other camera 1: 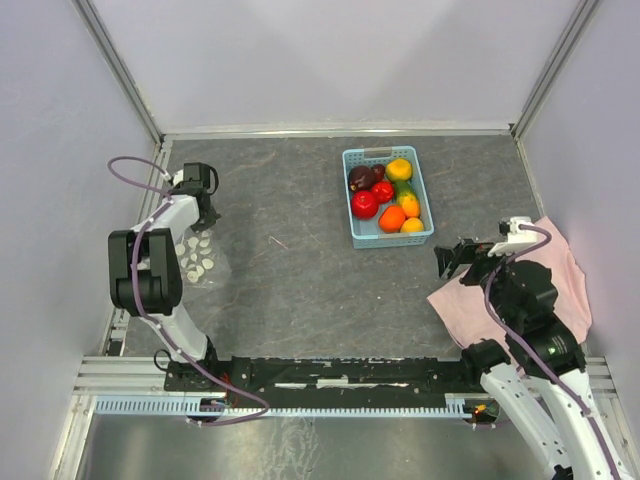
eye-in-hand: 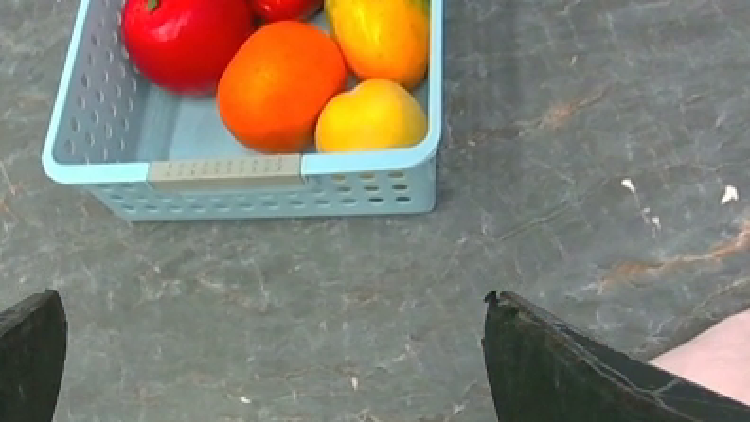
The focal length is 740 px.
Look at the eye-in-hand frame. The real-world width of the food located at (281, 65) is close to 56 mm.
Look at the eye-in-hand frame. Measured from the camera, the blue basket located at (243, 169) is 355 mm away.
